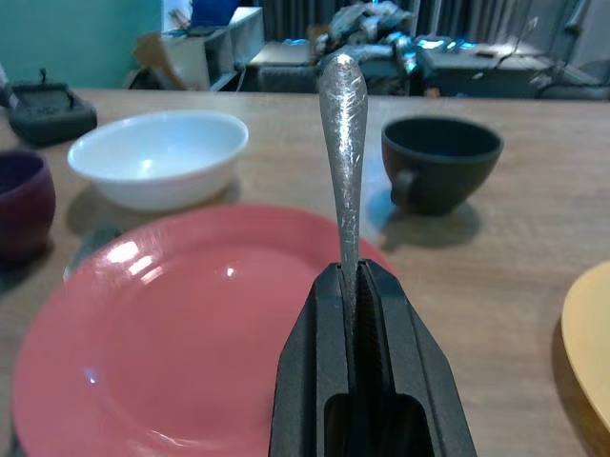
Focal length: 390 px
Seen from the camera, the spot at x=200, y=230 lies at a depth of 292 mm.
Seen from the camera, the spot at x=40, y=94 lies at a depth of 541 mm.
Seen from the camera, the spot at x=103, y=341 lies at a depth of 213 mm.
